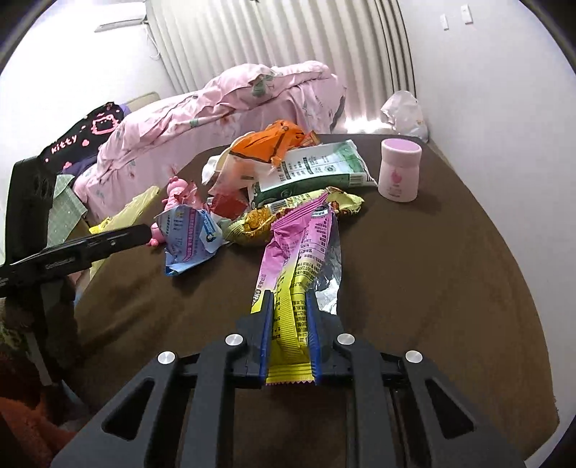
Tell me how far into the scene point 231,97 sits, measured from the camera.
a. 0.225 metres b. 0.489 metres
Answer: b
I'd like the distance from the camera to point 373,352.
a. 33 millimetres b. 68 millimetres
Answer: b
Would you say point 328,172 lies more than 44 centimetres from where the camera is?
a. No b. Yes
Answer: a
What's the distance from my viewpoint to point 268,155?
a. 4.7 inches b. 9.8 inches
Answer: b
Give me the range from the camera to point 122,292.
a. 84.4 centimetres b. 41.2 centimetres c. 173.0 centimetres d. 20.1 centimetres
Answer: d
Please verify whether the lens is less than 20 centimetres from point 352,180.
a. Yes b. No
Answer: b
